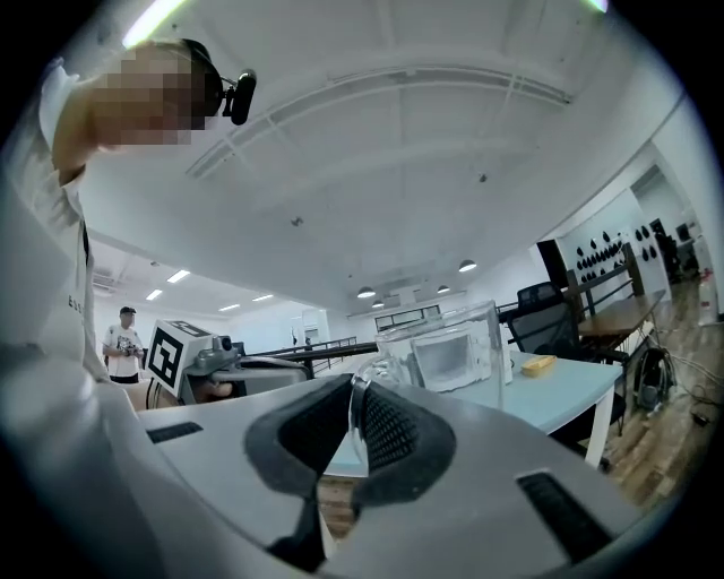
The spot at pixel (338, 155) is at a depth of 2.1 m.
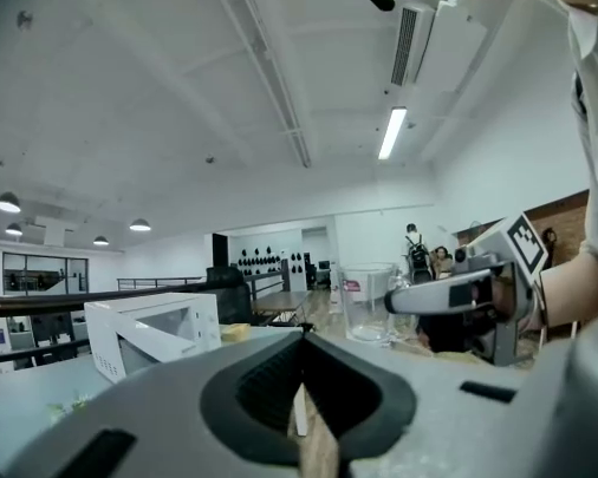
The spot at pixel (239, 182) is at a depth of 4.2 m.
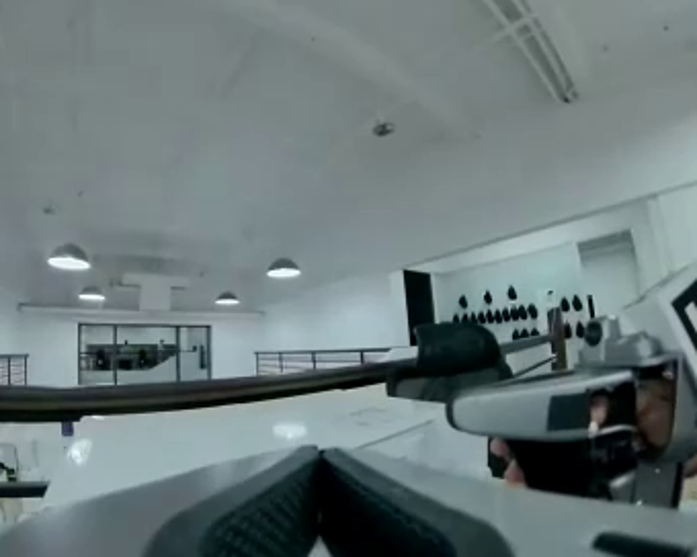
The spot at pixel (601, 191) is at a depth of 2.5 m.
